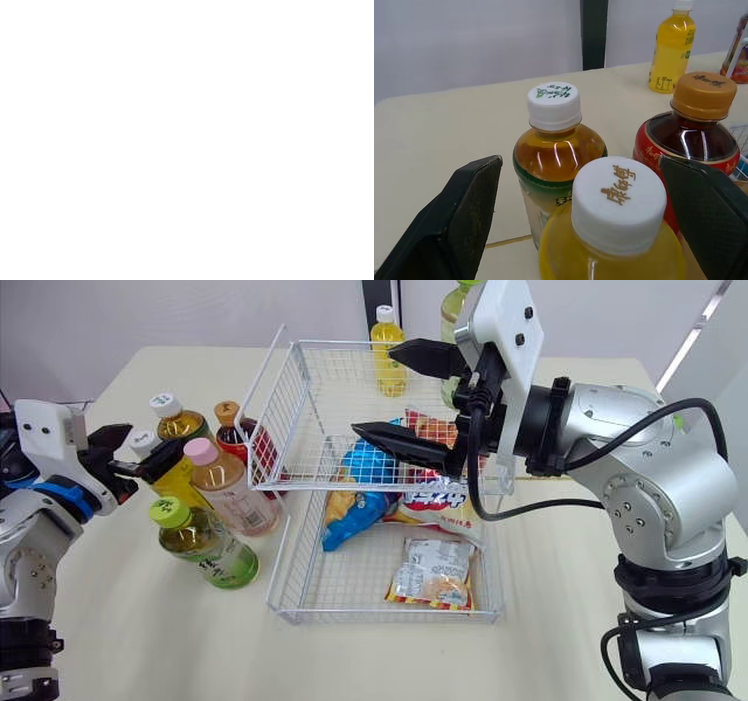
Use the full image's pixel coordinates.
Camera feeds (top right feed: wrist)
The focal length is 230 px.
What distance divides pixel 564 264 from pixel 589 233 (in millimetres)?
22

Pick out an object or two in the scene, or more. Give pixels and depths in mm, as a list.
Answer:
- yellow bottle [559, 255]: 84 mm

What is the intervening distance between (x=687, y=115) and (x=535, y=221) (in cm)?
12.0

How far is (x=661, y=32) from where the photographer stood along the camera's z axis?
0.390 meters

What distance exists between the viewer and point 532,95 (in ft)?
0.407

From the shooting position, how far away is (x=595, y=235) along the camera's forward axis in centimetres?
6.7

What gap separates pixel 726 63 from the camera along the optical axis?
1.486 feet

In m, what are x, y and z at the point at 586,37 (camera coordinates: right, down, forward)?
(0.070, -0.288, 0.635)

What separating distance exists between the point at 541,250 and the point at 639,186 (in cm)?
5.1

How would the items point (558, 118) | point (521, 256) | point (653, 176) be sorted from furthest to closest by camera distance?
point (521, 256)
point (558, 118)
point (653, 176)

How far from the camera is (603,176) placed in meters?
0.073

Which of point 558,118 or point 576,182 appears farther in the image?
point 558,118

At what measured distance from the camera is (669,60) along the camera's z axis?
0.400 metres

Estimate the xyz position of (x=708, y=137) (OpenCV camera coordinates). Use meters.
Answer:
(0.085, -0.002, 0.131)

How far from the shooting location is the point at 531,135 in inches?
5.60

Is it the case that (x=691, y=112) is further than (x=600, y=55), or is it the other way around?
(x=600, y=55)

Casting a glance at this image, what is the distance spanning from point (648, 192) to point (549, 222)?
54 mm

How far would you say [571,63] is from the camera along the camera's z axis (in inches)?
26.77
